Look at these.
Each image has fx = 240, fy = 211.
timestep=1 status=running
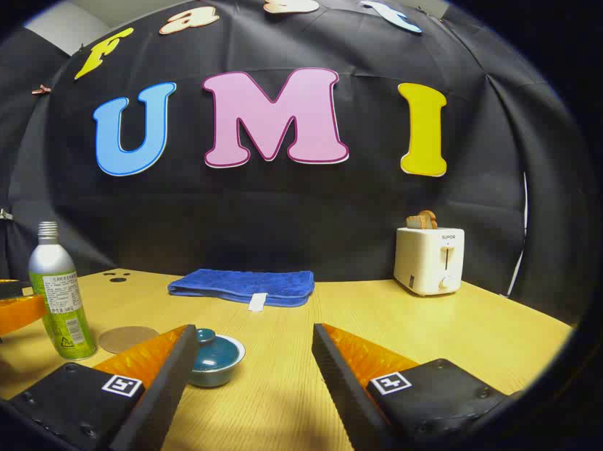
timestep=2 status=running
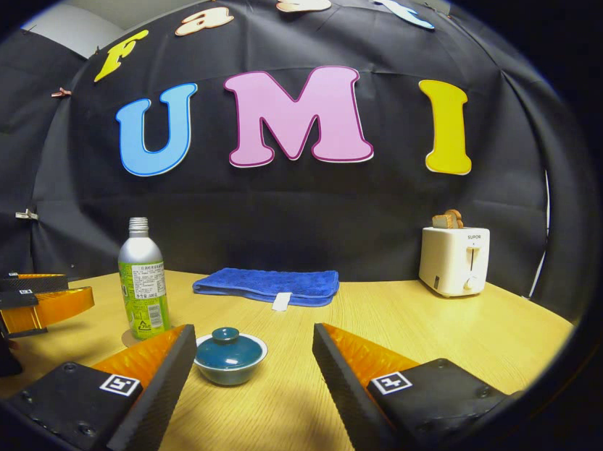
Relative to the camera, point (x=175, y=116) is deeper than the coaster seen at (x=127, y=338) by 12.1 inches.
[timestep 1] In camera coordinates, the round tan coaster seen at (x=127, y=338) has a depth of 8.4 inches.
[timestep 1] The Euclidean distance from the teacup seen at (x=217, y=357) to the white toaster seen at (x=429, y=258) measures 16.2 inches.
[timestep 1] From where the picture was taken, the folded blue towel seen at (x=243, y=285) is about 19.8 inches away.
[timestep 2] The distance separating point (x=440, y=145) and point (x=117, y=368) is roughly 26.1 inches.
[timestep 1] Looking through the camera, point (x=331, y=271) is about 23.9 inches away.
